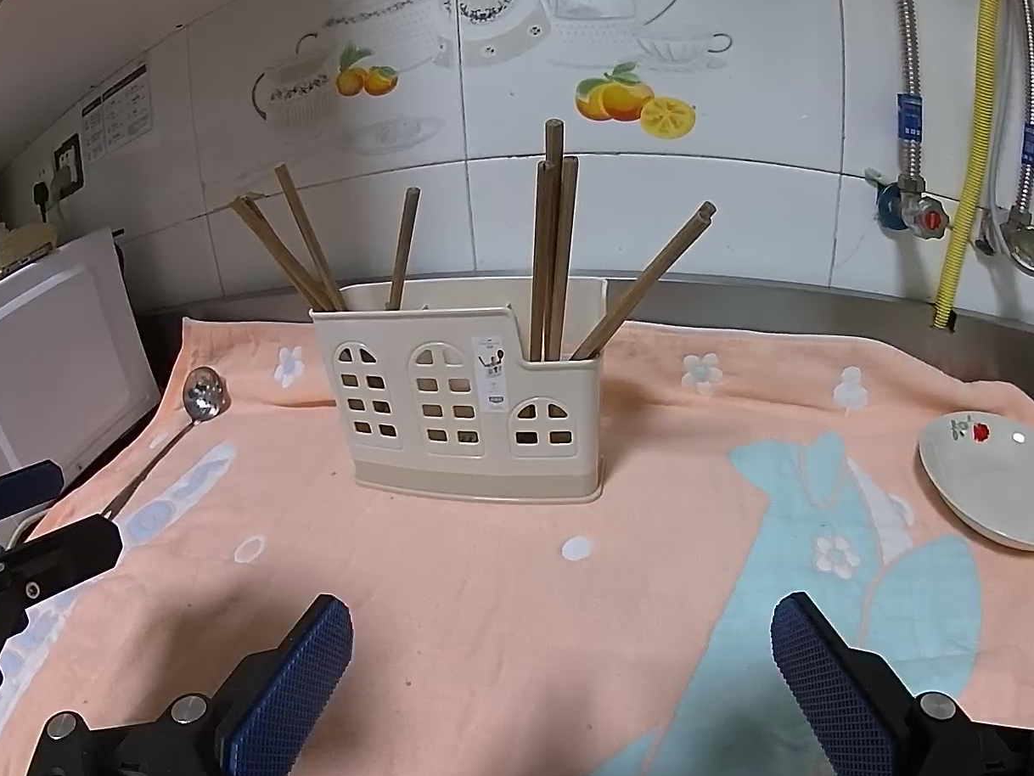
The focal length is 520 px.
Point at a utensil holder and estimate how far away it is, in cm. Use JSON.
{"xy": [443, 409], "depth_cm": 33.2}
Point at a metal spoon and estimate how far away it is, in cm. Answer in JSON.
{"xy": [203, 394], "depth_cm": 49.1}
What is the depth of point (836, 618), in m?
0.263
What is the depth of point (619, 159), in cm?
38.6
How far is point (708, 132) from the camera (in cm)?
36.1
